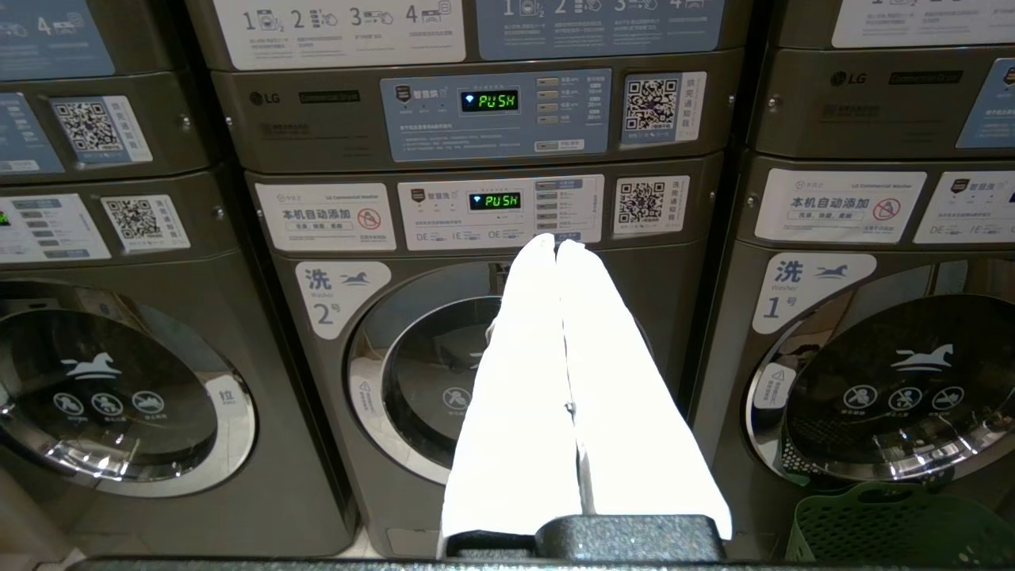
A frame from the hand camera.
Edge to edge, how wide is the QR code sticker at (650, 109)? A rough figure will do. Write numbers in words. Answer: Six centimetres.
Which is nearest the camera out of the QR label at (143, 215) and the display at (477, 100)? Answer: The display.
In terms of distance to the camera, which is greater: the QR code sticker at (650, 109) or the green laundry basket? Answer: The green laundry basket.
